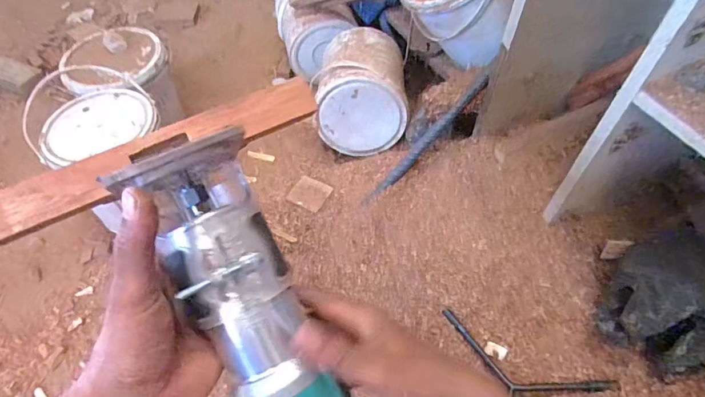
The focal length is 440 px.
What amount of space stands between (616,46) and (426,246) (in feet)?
1.590

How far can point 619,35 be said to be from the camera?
30.18 inches

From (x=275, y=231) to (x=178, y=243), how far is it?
55.3 centimetres

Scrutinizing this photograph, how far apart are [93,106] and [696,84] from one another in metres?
0.859

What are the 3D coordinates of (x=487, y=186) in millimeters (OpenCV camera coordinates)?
(228, -20, 749)

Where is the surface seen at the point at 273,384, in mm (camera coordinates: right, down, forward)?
(-50, 116, 277)

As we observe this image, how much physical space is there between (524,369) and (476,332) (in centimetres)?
8.3

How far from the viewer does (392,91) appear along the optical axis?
81.0 cm

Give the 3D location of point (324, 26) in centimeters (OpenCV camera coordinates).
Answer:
(-6.3, -39.1, 100.4)

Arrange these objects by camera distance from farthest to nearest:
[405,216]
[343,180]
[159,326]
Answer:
1. [343,180]
2. [405,216]
3. [159,326]

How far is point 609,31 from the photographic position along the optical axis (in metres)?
0.776

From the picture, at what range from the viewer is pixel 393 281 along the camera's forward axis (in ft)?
2.412

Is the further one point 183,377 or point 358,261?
point 358,261

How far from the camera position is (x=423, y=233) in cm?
75.3

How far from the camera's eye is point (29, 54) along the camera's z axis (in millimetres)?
1211

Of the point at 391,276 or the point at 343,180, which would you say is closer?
the point at 391,276

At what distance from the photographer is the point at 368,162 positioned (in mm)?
899

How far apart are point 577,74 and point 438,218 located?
0.393 metres

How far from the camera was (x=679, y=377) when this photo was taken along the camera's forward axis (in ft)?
1.821

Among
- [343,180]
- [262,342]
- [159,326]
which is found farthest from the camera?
[343,180]

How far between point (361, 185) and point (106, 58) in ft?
1.825

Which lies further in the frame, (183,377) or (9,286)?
(9,286)

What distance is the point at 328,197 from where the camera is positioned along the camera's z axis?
0.862 metres
